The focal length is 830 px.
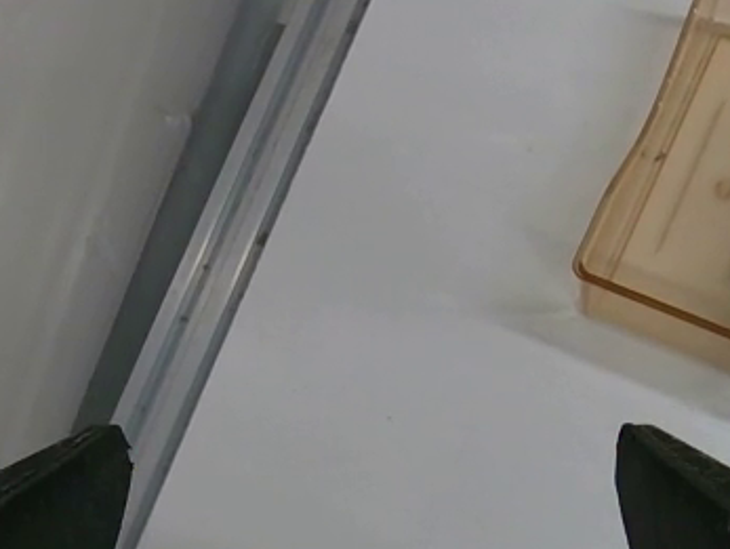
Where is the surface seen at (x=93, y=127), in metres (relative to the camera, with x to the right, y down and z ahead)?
(-0.129, -0.070, 0.406)

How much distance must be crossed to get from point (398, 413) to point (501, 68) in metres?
0.171

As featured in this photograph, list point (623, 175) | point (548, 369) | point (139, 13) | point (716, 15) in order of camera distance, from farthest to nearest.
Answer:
point (139, 13)
point (716, 15)
point (548, 369)
point (623, 175)

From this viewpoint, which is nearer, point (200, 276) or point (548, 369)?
point (548, 369)

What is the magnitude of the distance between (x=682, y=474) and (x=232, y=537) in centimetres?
28.1

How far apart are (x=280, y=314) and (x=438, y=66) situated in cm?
14.2

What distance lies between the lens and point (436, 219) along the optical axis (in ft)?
1.255

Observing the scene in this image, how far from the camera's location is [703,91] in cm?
37.3

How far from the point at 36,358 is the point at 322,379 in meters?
0.148

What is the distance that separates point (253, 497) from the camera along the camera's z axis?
14.22 inches

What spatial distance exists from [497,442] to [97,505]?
0.234 metres

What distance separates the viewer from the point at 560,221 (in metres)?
0.369

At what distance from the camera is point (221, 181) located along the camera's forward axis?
0.452 metres

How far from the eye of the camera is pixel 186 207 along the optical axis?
1.554 ft

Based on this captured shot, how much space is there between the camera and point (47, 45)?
1.189 ft

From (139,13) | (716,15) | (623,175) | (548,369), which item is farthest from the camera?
(139,13)

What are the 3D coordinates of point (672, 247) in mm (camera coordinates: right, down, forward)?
(133, -12, 354)

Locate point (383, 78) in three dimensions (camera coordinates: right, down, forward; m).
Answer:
(0.010, -0.094, 0.411)

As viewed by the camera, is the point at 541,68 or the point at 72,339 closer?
the point at 541,68

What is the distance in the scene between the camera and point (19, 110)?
0.355 m

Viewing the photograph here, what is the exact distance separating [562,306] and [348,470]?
0.118m

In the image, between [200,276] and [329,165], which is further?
[200,276]

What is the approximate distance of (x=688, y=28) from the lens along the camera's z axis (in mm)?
326
